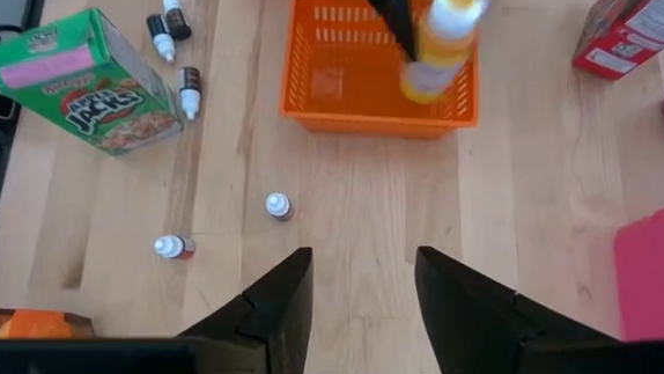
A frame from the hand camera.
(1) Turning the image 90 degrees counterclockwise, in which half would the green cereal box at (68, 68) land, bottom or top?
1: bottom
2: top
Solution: 1: bottom
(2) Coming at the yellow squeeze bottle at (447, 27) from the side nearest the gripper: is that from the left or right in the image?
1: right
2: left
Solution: 2: left
